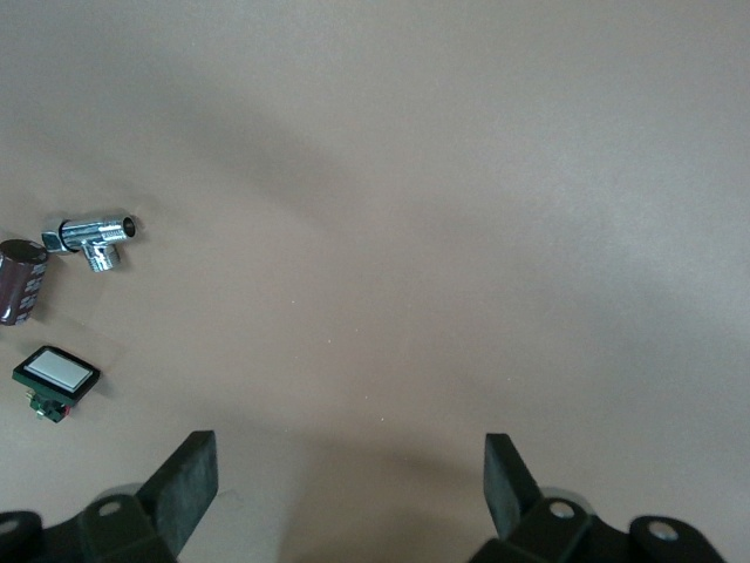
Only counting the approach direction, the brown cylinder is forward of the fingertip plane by 16 cm.
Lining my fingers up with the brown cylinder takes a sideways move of 25 cm left.
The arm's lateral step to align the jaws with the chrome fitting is 19 cm left.
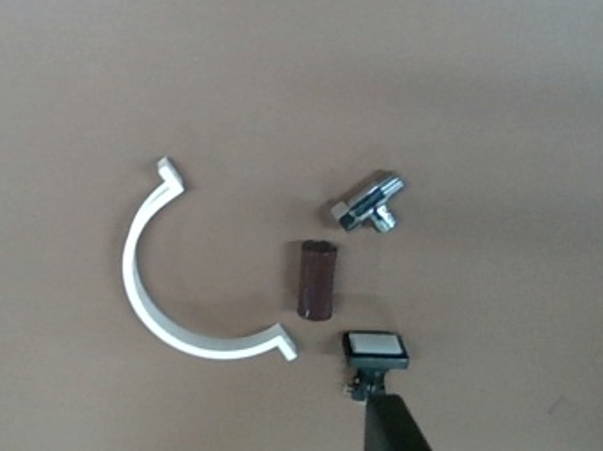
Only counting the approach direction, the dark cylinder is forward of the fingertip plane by 38 cm.
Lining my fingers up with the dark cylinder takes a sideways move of 10 cm right.
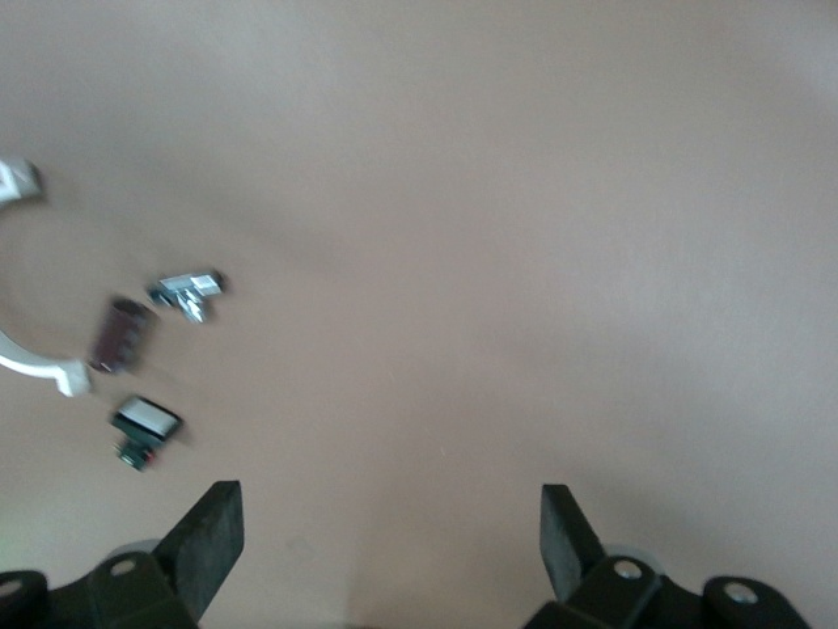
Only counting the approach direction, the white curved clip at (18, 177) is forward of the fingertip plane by 26 cm.
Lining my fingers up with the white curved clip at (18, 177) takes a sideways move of 32 cm left.
